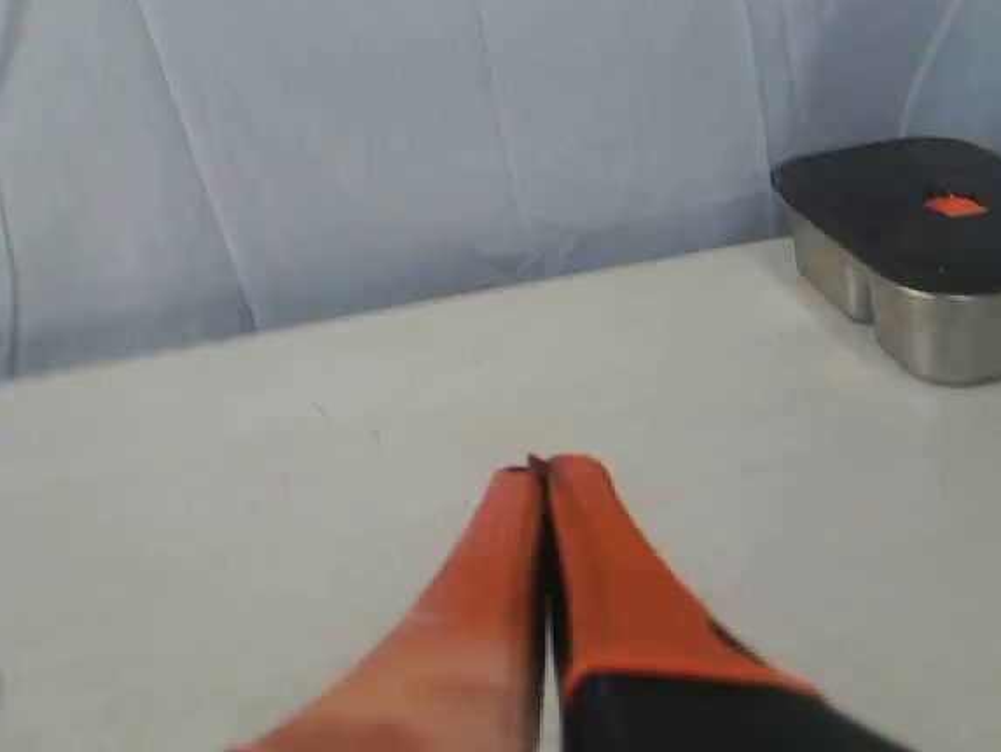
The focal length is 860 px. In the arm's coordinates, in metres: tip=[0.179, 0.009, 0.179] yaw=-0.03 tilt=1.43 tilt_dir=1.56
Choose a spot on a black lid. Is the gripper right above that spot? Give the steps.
Black lid: at (947, 254)
Going straight down, the gripper lands: below the image
Offset right in the image ≈ 0.215 m
Offset up in the image ≈ 0.356 m
Image right, in the arm's axes = (cos(yaw), sin(yaw)) = (cos(-0.03), sin(-0.03)) = (1.000, -0.030)
Image up, in the arm's axes = (-sin(yaw), cos(yaw)) = (0.030, 1.000)
Move = offset right × image right + offset up × image up = 0.215 × (1.000, -0.030) + 0.356 × (0.030, 1.000) = (0.226, 0.350) m
New position = tip + move = (0.179, 0.009) + (0.226, 0.350) = (0.405, 0.359) m
Distance to move = √(0.226² + 0.350²) = 0.417 m
Lined up (within 0.02 m)? 0.417 ≥ 0.02, so no
